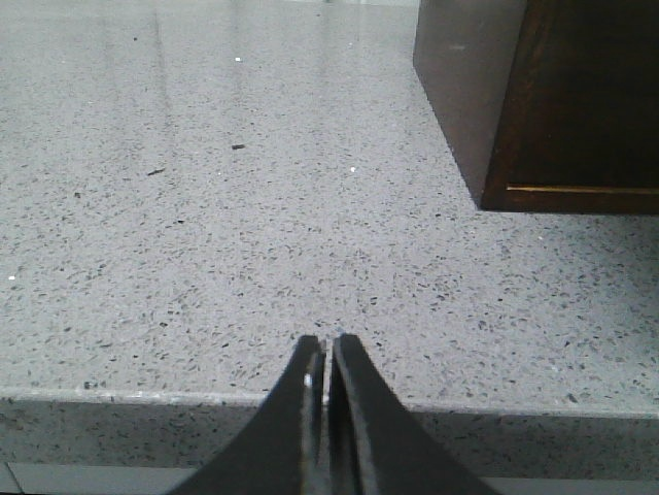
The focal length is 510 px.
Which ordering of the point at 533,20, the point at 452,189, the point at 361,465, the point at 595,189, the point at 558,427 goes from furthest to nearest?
the point at 452,189
the point at 595,189
the point at 533,20
the point at 558,427
the point at 361,465

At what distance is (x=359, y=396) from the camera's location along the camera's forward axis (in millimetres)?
85

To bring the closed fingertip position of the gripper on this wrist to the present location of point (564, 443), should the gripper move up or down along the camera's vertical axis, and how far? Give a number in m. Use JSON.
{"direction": "down", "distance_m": 0.037}

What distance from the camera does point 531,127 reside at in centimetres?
23.3

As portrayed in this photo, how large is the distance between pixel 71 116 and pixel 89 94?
0.041 m

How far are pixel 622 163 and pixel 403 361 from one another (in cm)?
15.1

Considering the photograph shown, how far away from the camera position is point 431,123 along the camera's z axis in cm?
35.0

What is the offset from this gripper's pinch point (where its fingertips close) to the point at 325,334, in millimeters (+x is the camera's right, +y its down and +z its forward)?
(-1, 6, 69)

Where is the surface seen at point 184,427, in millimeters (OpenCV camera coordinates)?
(-47, 65, 165)

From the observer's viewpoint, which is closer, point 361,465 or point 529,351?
point 361,465

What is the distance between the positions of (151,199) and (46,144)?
98 mm

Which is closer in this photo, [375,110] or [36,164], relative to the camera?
[36,164]

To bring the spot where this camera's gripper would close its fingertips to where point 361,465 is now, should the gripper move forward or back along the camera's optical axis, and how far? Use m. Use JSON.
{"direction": "back", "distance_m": 0.049}

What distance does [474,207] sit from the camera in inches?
10.19

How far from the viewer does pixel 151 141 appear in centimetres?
31.4

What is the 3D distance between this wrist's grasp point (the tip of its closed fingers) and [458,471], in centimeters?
5.3

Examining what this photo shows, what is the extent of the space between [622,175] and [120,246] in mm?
236

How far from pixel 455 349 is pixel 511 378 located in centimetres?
2.0

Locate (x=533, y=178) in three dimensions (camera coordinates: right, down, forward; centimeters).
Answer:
(9.9, -2.3, 24.8)

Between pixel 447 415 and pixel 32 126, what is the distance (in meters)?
0.308

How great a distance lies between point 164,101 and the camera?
1.211 feet

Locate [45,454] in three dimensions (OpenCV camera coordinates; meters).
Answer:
(-0.096, 0.077, 0.173)

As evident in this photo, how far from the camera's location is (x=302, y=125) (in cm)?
34.3

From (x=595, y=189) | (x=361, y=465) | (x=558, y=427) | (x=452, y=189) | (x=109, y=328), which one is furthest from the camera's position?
(x=452, y=189)

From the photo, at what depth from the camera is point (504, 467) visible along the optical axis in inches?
6.73

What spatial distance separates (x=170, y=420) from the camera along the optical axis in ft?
0.538

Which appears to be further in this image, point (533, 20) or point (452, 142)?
point (452, 142)
